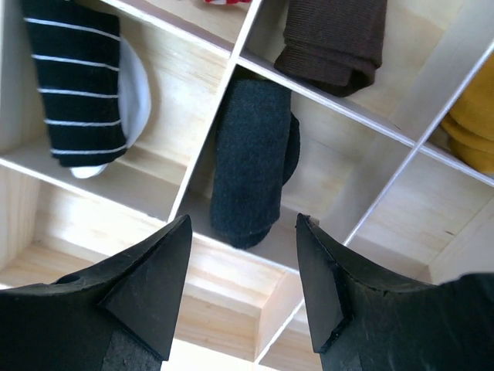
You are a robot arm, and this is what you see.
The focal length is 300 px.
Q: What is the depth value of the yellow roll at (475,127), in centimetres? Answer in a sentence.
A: The yellow roll at (475,127) lies at roughly 16.9 centimetres from the camera.
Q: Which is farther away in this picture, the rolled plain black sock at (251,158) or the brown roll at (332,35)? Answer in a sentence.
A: In this photo, of the rolled plain black sock at (251,158) and the brown roll at (332,35), the more distant one is the rolled plain black sock.
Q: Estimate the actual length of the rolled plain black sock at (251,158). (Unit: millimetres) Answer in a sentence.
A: Physically, the rolled plain black sock at (251,158) is about 98 millimetres in length.
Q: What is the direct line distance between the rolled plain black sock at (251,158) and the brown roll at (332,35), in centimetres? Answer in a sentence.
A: The estimated distance from the brown roll at (332,35) to the rolled plain black sock at (251,158) is 7.4 centimetres.
